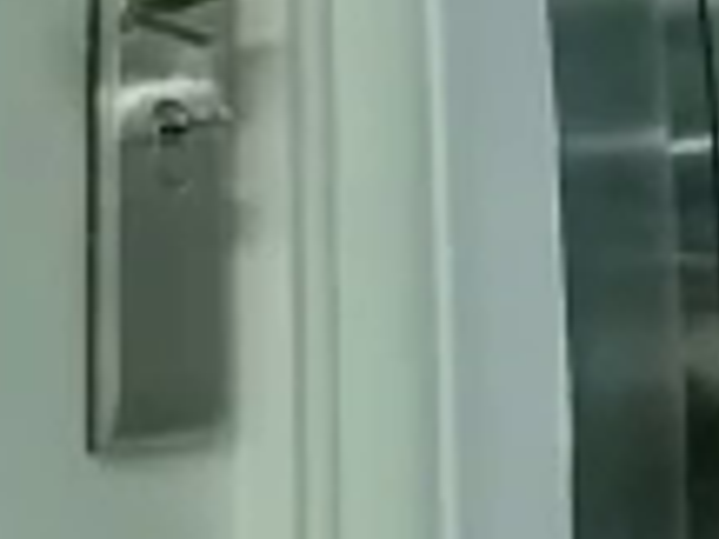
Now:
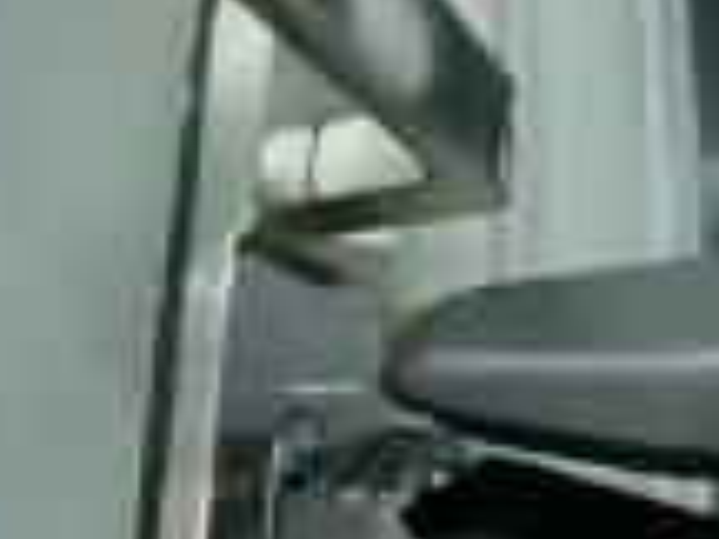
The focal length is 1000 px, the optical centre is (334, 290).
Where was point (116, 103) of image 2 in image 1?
out of view
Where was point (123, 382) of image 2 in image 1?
[69, 86]
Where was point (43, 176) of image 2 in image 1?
out of view
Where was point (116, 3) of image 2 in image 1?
out of view
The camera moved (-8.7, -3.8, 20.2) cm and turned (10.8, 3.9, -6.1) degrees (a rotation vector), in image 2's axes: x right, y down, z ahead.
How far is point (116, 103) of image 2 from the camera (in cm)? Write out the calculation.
Match in image 1: out of view, so can't triangulate
Depth ≈ 20.1 cm
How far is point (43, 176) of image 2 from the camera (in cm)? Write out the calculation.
Match in image 1: out of view, so can't triangulate
Depth ≈ 18.2 cm
